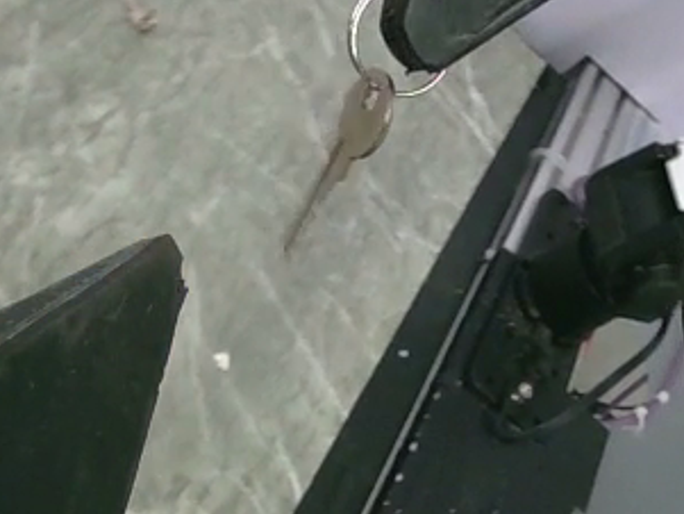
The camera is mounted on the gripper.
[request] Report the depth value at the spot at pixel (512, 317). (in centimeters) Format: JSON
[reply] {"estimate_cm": 58.1}
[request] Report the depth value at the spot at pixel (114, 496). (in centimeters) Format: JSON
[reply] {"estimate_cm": 13.4}
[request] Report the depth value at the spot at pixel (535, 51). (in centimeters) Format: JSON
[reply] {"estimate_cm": 80.7}
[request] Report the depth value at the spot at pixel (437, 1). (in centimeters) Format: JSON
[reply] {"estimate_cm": 16.0}
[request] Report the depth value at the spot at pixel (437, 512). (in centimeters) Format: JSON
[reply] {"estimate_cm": 49.6}
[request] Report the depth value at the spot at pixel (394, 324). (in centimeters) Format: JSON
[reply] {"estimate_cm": 54.0}
